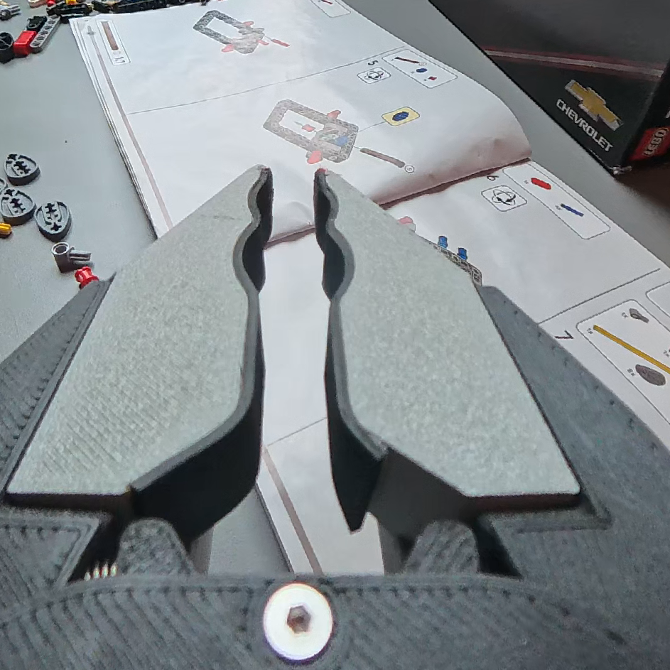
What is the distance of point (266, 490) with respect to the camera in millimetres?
188

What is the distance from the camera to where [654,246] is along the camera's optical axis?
26.4 centimetres

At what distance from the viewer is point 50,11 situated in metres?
0.363

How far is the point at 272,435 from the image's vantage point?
198 mm

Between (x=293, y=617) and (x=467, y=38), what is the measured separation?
40.6cm

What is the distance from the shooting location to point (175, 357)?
8.2cm

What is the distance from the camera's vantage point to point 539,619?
57 millimetres

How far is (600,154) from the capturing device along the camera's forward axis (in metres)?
0.297

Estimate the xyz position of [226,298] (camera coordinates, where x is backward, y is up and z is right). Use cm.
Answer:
(-9.2, 0.7, -1.8)

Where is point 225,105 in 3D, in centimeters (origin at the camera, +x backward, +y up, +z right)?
(-30.9, 13.4, -6.4)

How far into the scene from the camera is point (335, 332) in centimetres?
8.8

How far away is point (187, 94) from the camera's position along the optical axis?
31.6 centimetres

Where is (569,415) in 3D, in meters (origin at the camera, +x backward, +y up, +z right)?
(-0.079, -0.009, 0.030)
